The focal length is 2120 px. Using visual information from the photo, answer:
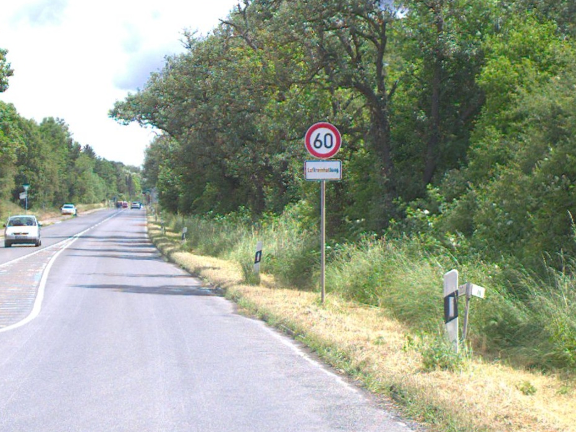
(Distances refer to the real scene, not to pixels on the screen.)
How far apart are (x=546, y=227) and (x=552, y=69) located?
21.7 feet

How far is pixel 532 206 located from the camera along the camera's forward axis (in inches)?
1268

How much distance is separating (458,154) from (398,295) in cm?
1097

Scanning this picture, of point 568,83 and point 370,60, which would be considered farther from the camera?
point 370,60

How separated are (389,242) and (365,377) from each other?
2423 centimetres

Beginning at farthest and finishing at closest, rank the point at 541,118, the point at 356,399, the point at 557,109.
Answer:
the point at 541,118 → the point at 557,109 → the point at 356,399

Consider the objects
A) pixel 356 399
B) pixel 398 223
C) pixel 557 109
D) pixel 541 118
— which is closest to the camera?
pixel 356 399

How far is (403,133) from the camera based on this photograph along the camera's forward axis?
45568 mm

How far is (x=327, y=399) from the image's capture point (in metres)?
18.2

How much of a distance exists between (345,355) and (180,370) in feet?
8.37

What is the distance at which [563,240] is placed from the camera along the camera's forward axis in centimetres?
2975

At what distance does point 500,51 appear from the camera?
45.0m

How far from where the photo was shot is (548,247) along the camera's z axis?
2947 cm

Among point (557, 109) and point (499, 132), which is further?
point (499, 132)

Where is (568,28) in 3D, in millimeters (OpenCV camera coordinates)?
(5053, -3372, 38594)

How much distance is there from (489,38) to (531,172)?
1363 cm

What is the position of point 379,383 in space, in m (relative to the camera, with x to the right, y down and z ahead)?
(0.86, 1.55, 19.73)

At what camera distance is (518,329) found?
25.3 m

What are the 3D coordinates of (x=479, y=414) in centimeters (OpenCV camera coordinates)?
(138, 142, 1531)

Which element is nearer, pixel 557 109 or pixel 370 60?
pixel 557 109

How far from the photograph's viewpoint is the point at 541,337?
2524 cm

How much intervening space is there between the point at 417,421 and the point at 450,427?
984 millimetres

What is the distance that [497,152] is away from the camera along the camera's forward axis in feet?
129
